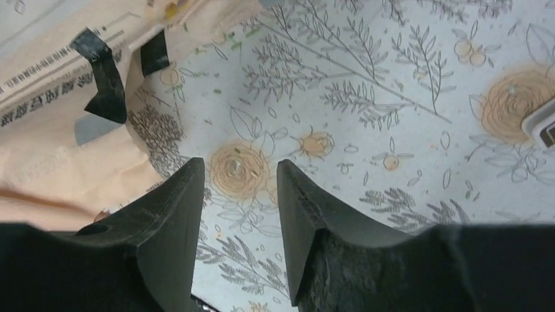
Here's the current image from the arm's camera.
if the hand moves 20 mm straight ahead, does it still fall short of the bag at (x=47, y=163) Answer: Yes
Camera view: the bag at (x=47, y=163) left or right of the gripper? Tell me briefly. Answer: Pretty sure it's left.
